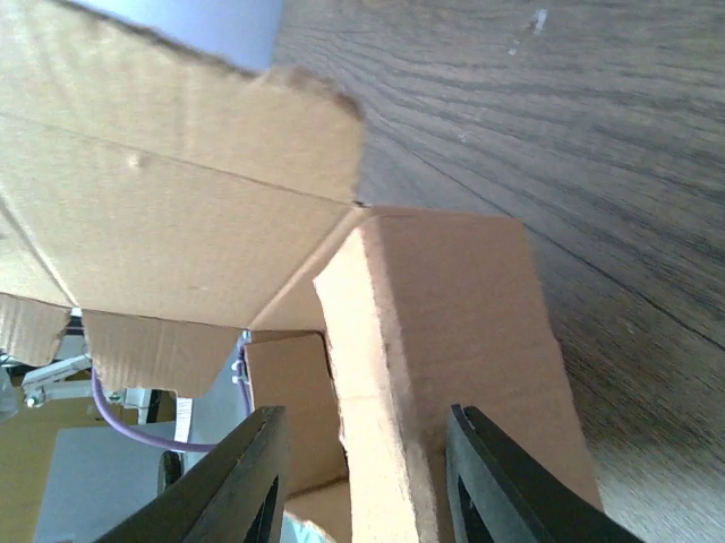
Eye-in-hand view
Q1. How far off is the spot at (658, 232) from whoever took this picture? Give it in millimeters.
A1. Maybe 147 millimeters.

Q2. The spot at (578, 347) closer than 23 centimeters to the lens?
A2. Yes

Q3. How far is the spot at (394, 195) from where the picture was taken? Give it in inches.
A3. It's about 11.6 inches away.

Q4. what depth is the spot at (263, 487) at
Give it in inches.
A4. That's 3.1 inches.

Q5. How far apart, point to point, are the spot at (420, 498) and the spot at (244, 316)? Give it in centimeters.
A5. It's about 15.1 centimeters.

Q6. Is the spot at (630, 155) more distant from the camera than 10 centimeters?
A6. Yes

